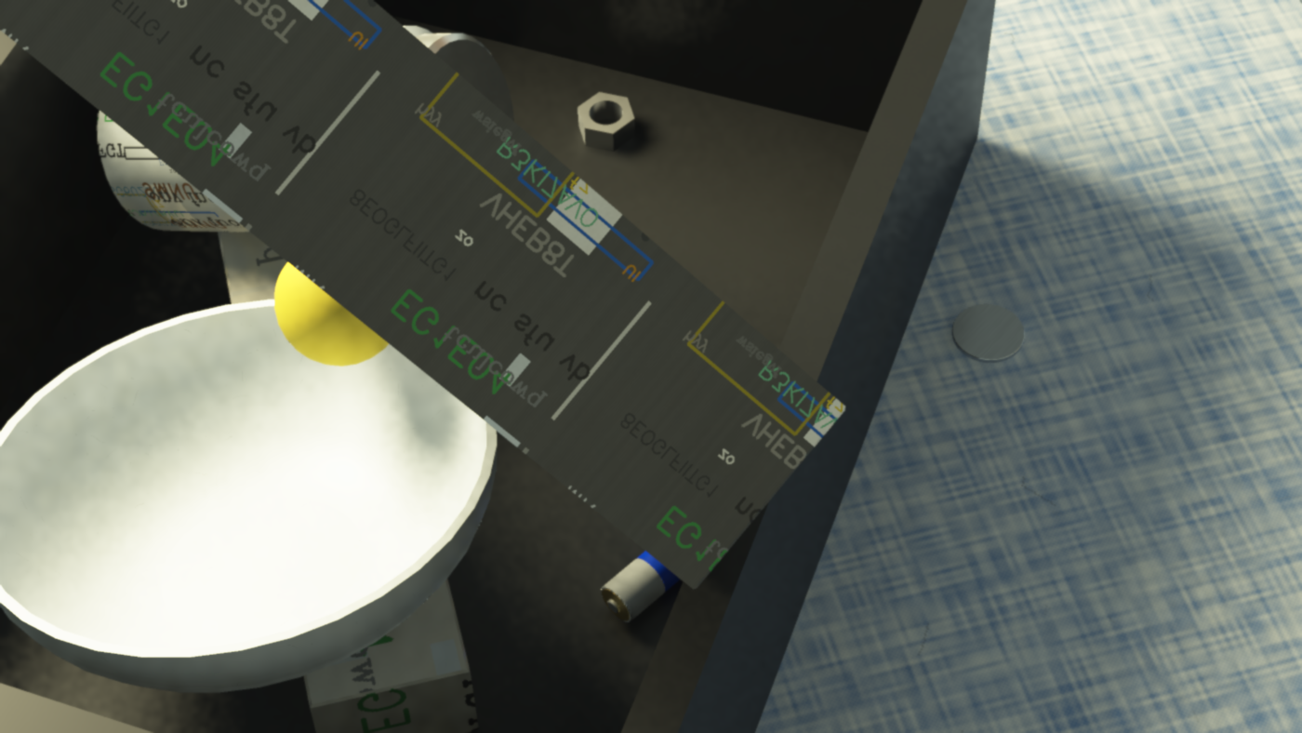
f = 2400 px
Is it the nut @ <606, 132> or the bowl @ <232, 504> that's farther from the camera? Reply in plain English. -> The more distant is the nut.
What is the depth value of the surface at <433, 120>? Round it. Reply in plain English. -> Close to 55 centimeters.
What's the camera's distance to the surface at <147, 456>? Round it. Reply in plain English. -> I'd estimate 76 centimeters.
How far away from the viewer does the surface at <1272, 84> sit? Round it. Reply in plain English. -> I'd estimate 92 centimeters.
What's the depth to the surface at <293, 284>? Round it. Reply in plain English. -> 73 centimeters or so.
